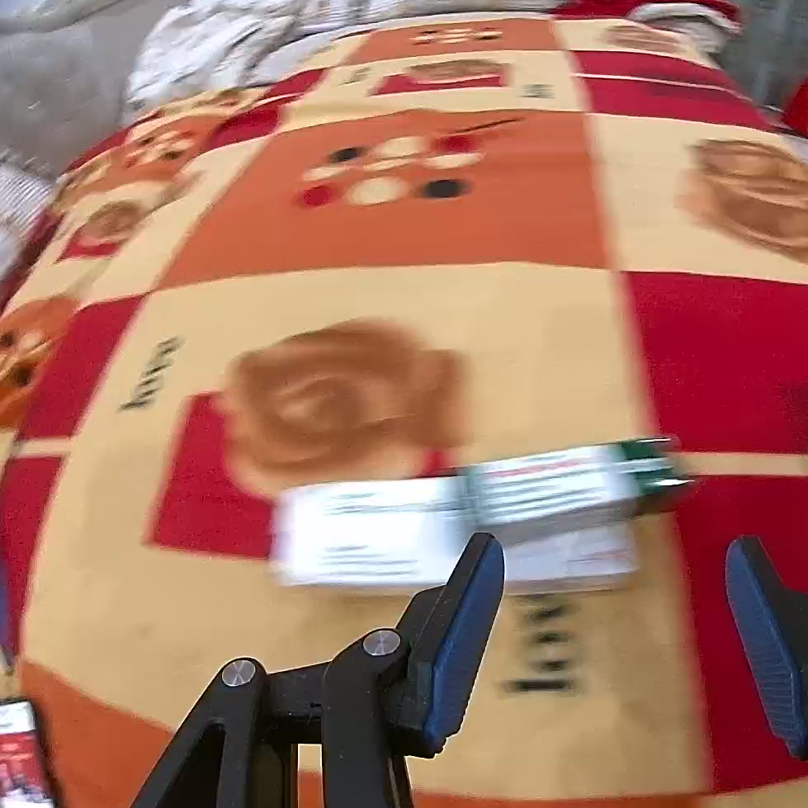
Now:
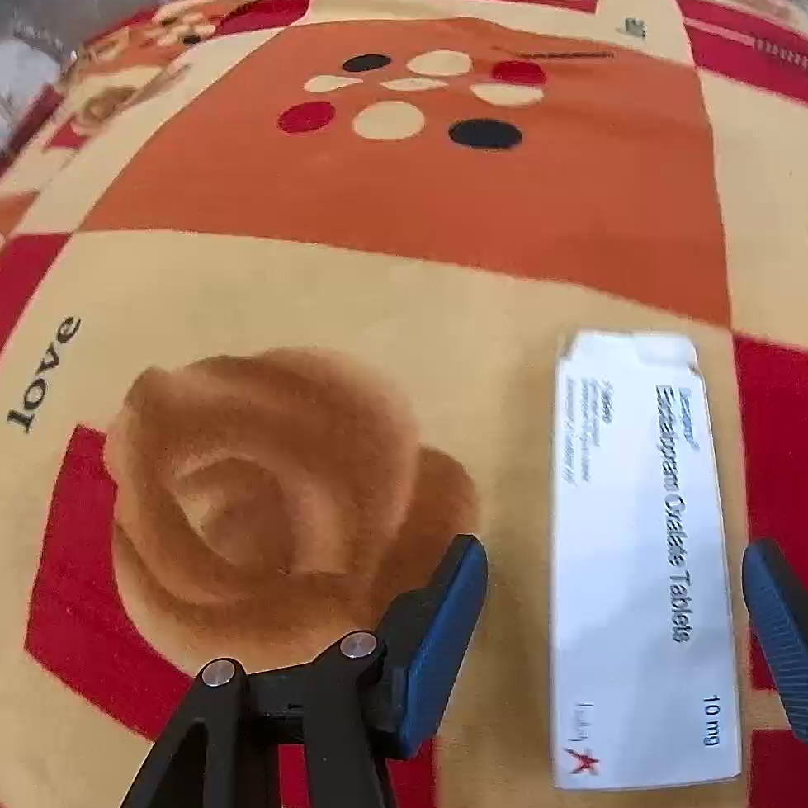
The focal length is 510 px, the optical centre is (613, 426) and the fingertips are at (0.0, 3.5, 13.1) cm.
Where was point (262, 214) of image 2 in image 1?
[302, 258]
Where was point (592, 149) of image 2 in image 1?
[517, 185]
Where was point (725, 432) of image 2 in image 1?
[619, 321]
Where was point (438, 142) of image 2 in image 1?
[413, 199]
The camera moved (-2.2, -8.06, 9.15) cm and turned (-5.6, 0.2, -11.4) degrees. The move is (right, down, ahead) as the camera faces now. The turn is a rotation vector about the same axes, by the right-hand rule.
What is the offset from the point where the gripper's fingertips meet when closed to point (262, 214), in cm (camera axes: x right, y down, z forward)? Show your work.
In image 1: (302, 258)
Lens distortion: too large to triangulate
Depth by eye ≈ 16.0 cm
Right of the camera ≈ -14.5 cm
Down from the camera ≈ -8.8 cm
Offset = (right, down, depth) − fingertips = (-14.5, -8.8, 16.0) − (0.0, 3.5, 13.1) = (-14.5, -12.3, 2.9) cm
Between the fingers? no
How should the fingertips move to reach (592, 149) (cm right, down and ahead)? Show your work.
In image 1: (517, 185)
Lens distortion: too large to triangulate
Depth by eye ≈ 21.8 cm
Right of the camera ≈ -1.0 cm
Down from the camera ≈ -13.2 cm
Offset = (right, down, depth) − fingertips = (-1.0, -13.2, 21.8) − (0.0, 3.5, 13.1) = (-1.0, -16.7, 8.7) cm
Between the fingers? no
